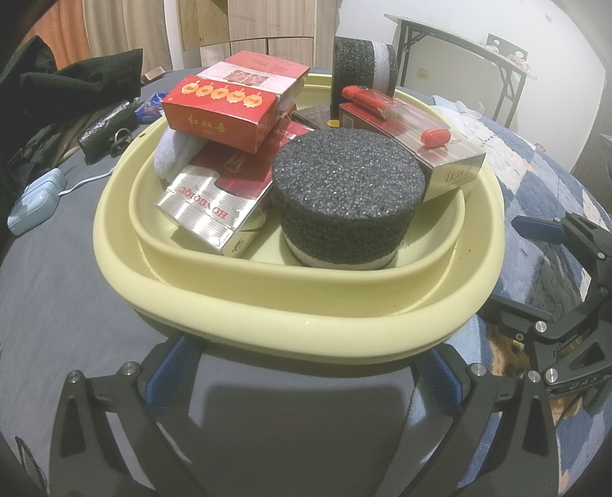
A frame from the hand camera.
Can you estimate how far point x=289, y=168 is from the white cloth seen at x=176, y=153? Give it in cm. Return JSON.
{"answer_cm": 7.7}
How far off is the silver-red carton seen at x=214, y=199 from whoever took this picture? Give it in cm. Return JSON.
{"answer_cm": 11.0}
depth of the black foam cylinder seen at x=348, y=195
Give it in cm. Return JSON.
{"answer_cm": 7.7}
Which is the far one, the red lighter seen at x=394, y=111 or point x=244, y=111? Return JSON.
{"answer": "red lighter seen at x=394, y=111"}
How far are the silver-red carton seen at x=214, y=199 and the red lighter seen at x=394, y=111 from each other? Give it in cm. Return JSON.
{"answer_cm": 11.7}
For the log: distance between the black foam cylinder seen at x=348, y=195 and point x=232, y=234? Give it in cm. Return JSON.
{"answer_cm": 5.6}
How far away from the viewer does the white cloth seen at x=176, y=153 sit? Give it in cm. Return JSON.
{"answer_cm": 11.0}
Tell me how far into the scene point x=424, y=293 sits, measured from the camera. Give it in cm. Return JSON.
{"answer_cm": 9.8}
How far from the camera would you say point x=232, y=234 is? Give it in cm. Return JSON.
{"answer_cm": 10.4}
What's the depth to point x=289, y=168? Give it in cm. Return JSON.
{"answer_cm": 8.3}
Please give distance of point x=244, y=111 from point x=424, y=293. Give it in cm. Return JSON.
{"answer_cm": 11.9}
